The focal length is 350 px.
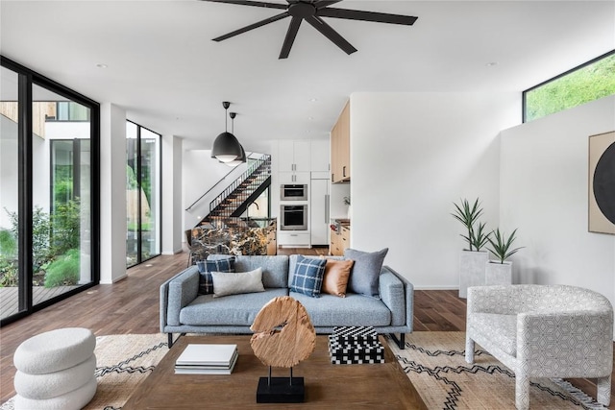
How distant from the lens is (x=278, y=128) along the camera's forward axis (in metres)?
7.12

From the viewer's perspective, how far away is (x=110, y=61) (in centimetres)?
368

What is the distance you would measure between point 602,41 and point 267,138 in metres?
6.31

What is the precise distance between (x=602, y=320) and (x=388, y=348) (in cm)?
128

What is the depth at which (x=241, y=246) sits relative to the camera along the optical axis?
4.74 meters

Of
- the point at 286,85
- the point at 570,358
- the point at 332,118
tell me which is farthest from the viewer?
the point at 332,118

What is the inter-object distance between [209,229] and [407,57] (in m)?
3.17

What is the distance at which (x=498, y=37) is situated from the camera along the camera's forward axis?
3186 millimetres

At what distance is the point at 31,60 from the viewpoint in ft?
11.8

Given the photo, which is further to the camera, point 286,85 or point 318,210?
point 318,210

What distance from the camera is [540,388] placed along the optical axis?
7.70 ft

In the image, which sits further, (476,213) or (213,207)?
(213,207)

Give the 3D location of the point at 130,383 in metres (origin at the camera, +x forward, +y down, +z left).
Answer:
(2.37, 1.22, 1.21)

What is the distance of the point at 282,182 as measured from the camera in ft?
28.0

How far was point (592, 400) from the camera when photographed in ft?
7.19

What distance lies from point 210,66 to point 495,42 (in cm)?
289

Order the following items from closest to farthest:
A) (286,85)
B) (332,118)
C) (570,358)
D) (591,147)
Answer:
(570,358), (591,147), (286,85), (332,118)

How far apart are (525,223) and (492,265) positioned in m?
0.74

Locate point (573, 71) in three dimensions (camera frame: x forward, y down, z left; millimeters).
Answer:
(3979, -1529, -3042)

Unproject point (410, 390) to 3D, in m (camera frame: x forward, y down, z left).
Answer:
(1.63, 0.87, -0.48)

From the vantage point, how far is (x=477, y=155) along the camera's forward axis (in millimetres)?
4840

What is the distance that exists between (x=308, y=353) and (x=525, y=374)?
1405mm

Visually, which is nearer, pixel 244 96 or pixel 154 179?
pixel 244 96
